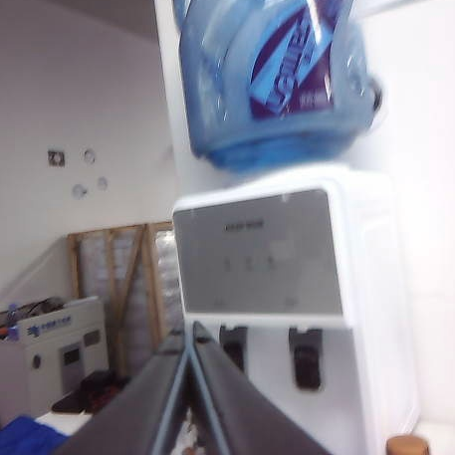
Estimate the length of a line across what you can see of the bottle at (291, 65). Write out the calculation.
True span ≈ 27.6 cm
Opposite edges: (183, 78), (363, 57)
Span in pixels = √((363 − 183)² + (78 − 57)²) = 181 px
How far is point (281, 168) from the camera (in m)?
0.623
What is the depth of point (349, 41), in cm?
63.5
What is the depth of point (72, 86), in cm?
287.3
